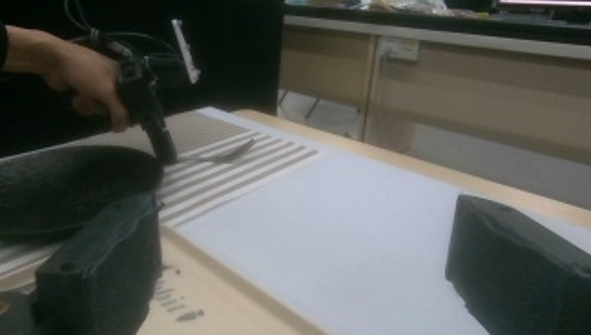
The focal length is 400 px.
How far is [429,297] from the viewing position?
1.050ft

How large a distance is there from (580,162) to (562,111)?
0.13m

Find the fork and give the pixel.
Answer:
(236, 153)

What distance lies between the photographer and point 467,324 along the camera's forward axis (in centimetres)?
29.7

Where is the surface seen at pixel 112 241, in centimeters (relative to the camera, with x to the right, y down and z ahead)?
(-3.2, 1.3, 6.7)

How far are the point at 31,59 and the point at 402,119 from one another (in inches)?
39.73

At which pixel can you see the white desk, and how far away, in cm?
(354, 233), 39.5 cm

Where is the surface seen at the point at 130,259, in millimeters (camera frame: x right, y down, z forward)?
(-31, 17, 72)

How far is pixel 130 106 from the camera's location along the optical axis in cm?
44.9

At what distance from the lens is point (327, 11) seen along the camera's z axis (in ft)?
4.14

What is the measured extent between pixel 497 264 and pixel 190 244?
0.30 metres

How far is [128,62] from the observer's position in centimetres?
43.4

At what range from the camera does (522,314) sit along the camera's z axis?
0.08 meters

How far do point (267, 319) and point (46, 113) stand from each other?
21.26 inches

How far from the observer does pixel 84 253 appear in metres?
0.06

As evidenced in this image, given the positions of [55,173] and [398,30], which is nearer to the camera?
[55,173]

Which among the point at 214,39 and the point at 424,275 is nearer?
the point at 424,275

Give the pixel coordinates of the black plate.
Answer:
(50, 188)

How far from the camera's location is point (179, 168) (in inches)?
19.32

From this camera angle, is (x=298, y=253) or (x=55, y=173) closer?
(x=298, y=253)
